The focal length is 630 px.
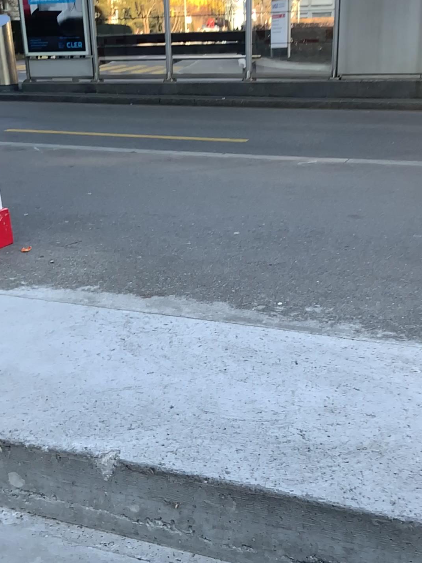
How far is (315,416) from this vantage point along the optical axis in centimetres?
127

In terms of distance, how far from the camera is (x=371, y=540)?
40.4 inches

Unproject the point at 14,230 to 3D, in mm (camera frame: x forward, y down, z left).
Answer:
(2746, -220, 849)

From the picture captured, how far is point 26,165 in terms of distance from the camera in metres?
4.30

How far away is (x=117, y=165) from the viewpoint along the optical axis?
426cm

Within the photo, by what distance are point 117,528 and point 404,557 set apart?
21.2 inches

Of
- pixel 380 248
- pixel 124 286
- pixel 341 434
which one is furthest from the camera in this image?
pixel 380 248

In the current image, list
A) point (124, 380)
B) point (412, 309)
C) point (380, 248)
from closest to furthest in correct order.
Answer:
point (124, 380)
point (412, 309)
point (380, 248)

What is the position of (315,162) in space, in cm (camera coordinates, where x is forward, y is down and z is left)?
(429, -81, -71)

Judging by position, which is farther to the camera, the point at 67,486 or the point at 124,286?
the point at 124,286

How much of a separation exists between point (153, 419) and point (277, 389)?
286 mm

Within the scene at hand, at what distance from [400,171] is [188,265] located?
2.21 metres

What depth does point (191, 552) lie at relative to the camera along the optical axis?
1.16 m

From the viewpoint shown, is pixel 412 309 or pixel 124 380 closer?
pixel 124 380

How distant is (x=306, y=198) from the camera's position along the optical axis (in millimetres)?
3265

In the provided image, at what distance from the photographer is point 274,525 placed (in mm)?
1088

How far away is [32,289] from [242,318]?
0.72 metres

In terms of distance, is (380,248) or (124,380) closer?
(124,380)

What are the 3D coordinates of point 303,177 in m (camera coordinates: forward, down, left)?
(3.80, -0.63, -0.56)

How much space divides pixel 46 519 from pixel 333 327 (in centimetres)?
88

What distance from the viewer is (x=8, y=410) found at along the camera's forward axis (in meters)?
1.34

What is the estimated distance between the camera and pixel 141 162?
4378 millimetres

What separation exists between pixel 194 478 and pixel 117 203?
2.25 meters
